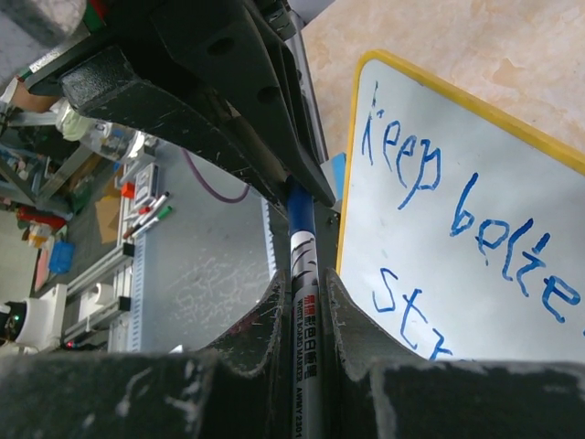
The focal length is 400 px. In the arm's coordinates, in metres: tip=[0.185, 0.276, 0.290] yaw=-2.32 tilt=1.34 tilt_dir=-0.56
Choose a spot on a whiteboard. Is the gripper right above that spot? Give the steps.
Whiteboard: pixel (519, 258)
Going straight down, the gripper lands at: (455, 327)
Error right in the image ≈ 0.055 m
Error up in the image ≈ 0.023 m
Image right, in the arm's axes = (cos(yaw), sin(yaw)) = (cos(-2.32), sin(-2.32)) = (-0.681, -0.732)
Image up, in the arm's axes = (-sin(yaw), cos(yaw)) = (0.732, -0.681)
Move = error right × image right + error up × image up = 0.055 × (-0.681, -0.732) + 0.023 × (0.732, -0.681) = (-0.021, -0.056) m
Goal = tip + move = (0.185, 0.276) + (-0.021, -0.056) = (0.164, 0.220) m
Length of the move = √((-0.021)² + (-0.056)²) = 0.060 m
Lined up (within 0.02 m)? 0.060 ≥ 0.02, so no
